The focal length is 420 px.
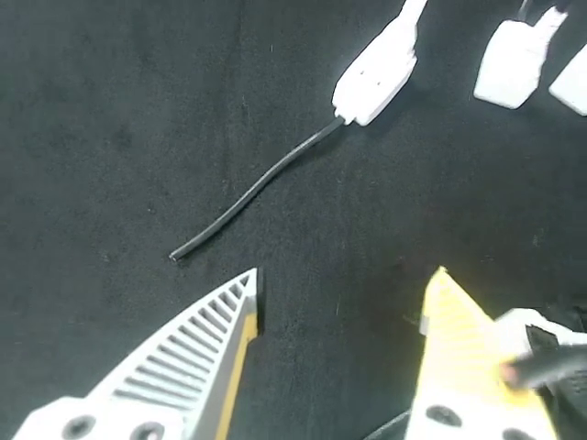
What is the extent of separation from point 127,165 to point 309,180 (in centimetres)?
10.6

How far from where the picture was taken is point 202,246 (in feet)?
0.754

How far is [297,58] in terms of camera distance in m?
0.264

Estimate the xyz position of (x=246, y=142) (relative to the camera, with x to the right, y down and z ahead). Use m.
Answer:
(-0.022, -0.043, 0.248)

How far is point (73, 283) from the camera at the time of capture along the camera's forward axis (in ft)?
0.733

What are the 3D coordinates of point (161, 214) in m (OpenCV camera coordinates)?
(-0.068, 0.000, 0.235)

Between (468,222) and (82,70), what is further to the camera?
(82,70)

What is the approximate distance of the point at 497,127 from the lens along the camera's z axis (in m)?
0.254

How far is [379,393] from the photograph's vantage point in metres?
0.210

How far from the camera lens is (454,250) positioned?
9.11 inches

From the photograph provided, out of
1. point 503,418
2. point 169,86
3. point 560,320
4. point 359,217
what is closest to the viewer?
point 503,418

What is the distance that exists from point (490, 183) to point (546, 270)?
0.056 meters

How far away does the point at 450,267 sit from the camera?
0.229 metres

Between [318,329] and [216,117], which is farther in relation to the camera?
[216,117]

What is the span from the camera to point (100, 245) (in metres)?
0.229

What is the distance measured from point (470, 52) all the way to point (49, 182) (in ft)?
0.882

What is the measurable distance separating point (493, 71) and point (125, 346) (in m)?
0.257

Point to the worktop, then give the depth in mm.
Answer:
(111, 137), 247 mm
